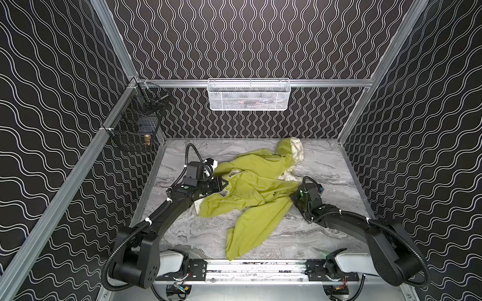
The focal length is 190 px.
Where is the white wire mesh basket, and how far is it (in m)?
(271, 96), 0.959 m
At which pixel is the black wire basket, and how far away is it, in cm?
(135, 122), 95.5 cm
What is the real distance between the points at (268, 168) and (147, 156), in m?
0.693
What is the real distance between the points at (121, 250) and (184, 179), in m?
0.305
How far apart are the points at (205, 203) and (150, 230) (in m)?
0.477
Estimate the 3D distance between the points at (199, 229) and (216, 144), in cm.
54.8
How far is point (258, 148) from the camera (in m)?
1.154
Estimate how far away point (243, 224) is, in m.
0.822
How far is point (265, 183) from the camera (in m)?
1.005
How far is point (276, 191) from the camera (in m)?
0.939
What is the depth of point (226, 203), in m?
0.941
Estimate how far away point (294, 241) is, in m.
0.839
